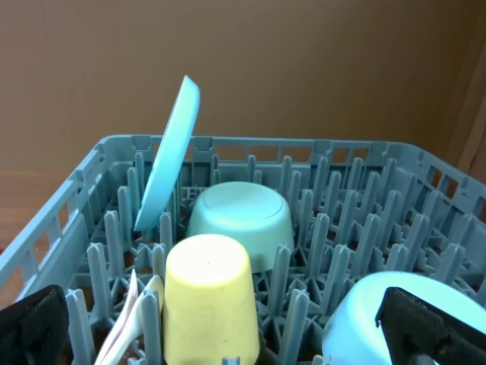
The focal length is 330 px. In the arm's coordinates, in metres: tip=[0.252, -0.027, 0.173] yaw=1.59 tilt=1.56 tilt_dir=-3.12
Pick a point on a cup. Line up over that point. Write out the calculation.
Cup: at (211, 294)
Where the gripper would land: below the picture
Error right in the picture: about -0.004 m
Error up in the picture: about 0.084 m
Picture right, in the arm's axes = (cos(yaw), sin(yaw)) = (cos(1.59), sin(1.59)) = (-0.019, 1.000)
Picture up, in the arm's axes = (-sin(yaw), cos(yaw)) = (-1.000, -0.019)
Move = error right * picture right + error up * picture up = -0.004 * (-0.019, 1.000) + 0.084 * (-1.000, -0.019) = (-0.084, -0.006) m
Target = tip + move = (0.252, -0.027) + (-0.084, -0.006) = (0.168, -0.033) m
Distance to move = sqrt((-0.084)^2 + (-0.006)^2) = 0.084 m
Lined up before the move (within 0.02 m)? 0.084 >= 0.02, so no
